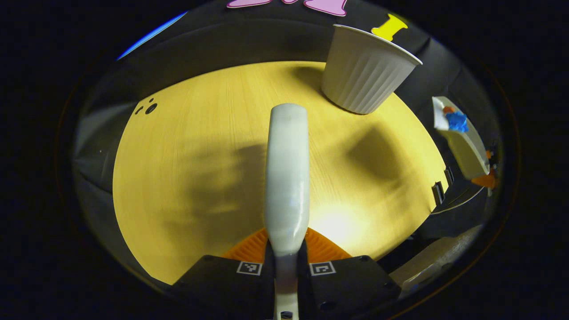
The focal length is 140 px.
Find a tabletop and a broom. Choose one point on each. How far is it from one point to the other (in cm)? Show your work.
Tabletop: at (186, 155), depth ≈ 18.2 cm
Broom: at (286, 178), depth ≈ 9.6 cm
Gap across the image ≈ 15.3 cm
Depth gap = 18.2 - 9.6 = 8.6 cm
Total distance = sqrt(gap across the image^2 + depth gap^2) = sqrt(15.3^2 + 8.6^2) = 17.6 cm
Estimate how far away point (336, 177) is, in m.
0.193
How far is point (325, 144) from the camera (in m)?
0.210
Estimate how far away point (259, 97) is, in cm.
23.4
